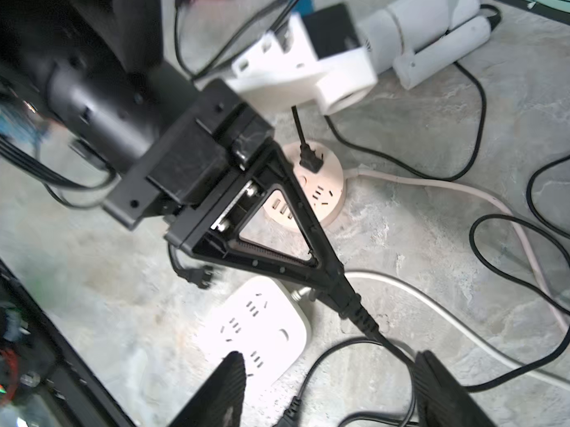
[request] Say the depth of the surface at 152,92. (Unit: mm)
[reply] 129 millimeters
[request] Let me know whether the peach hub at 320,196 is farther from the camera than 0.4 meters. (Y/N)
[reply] N
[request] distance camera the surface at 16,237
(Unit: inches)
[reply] 18.8 inches
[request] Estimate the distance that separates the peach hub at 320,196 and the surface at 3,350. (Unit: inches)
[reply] 17.4 inches
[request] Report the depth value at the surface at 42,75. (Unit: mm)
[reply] 126 millimeters
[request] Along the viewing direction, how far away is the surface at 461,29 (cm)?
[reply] 32.9 centimeters
